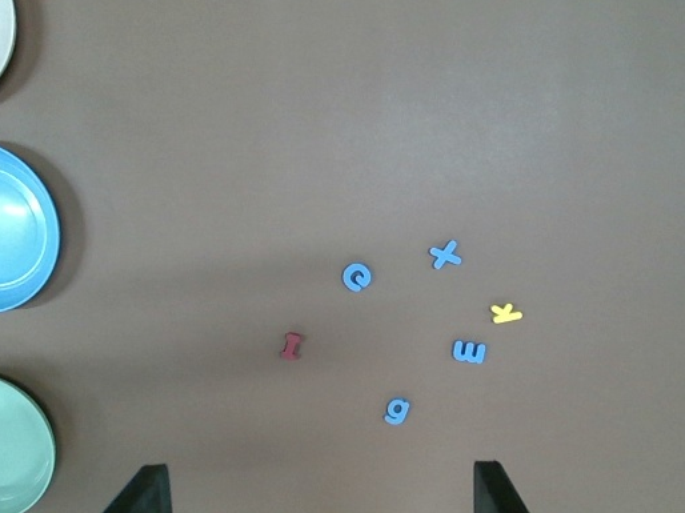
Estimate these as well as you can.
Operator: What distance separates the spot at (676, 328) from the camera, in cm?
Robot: Approximately 59.4 centimeters
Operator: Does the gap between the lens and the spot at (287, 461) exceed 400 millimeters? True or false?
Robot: True
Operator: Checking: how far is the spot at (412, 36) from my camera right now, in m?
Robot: Approximately 0.568 meters
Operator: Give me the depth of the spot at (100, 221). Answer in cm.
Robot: Approximately 61.1 centimeters
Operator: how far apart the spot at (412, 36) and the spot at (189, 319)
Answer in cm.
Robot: Approximately 41.0 centimeters
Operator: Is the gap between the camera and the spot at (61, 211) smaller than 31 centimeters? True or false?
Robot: False
